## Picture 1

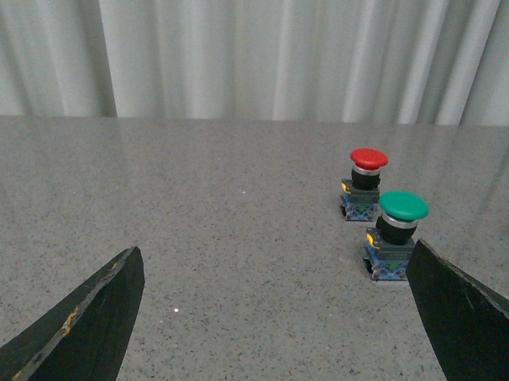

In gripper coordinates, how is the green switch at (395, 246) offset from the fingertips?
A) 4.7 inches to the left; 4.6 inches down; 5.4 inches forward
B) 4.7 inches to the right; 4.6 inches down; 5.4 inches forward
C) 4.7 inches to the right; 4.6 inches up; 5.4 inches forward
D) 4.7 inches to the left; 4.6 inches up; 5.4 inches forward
B)
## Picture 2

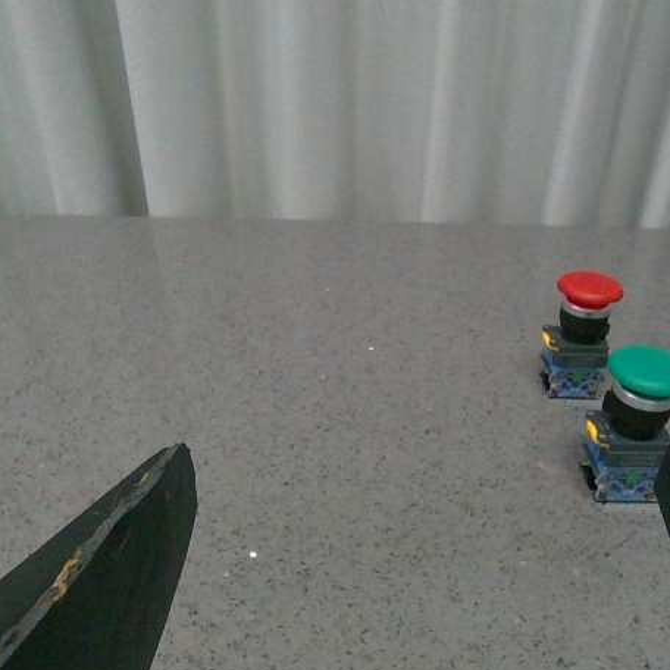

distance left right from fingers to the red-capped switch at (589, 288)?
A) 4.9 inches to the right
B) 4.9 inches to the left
A)
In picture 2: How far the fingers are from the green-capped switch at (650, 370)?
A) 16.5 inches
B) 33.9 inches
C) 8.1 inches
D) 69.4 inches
C)
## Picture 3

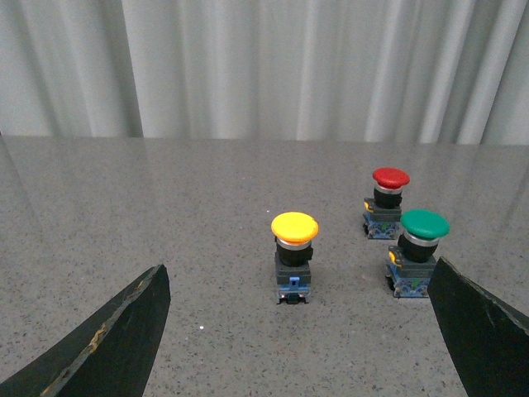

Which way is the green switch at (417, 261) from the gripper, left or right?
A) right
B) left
A)
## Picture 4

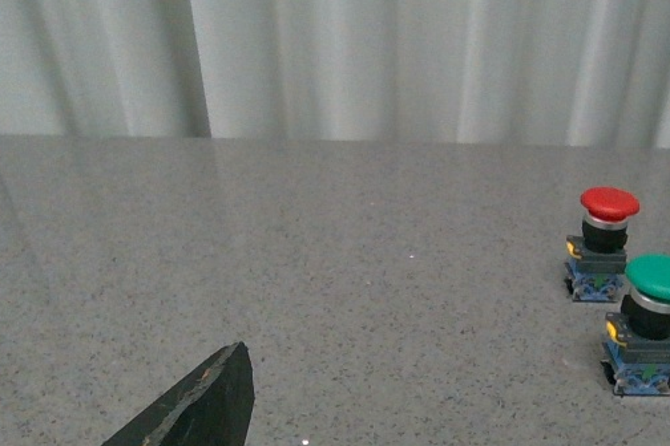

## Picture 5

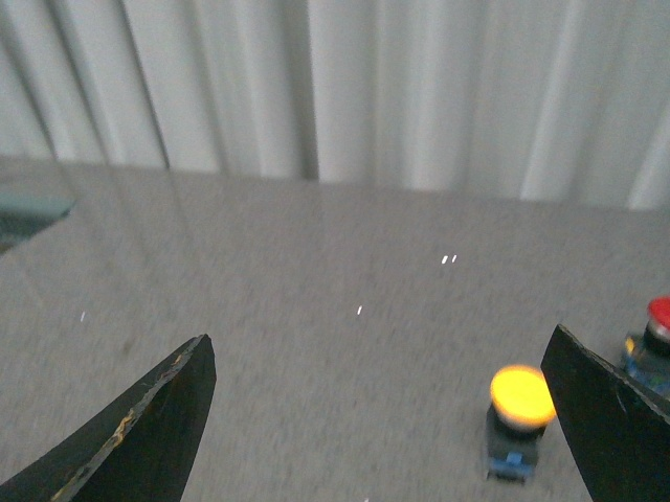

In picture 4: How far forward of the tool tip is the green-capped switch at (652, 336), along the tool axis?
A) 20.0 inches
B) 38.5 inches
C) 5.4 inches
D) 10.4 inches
C)
